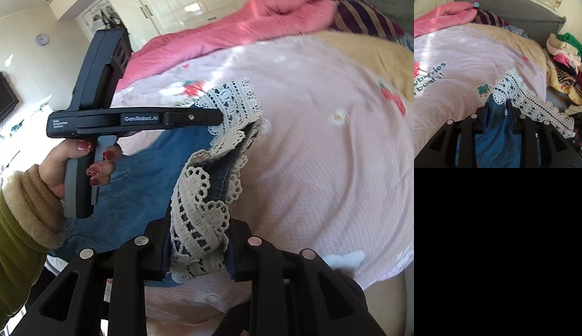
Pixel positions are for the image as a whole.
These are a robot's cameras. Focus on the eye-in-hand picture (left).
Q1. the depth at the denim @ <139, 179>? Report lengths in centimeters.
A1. 25.7 centimeters

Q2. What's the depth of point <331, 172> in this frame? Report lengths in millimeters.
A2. 163 millimeters

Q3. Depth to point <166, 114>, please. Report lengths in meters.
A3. 0.136 meters

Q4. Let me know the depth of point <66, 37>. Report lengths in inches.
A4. 68.9 inches

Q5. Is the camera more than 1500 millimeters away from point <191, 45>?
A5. Nope

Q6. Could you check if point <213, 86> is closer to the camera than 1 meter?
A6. Yep

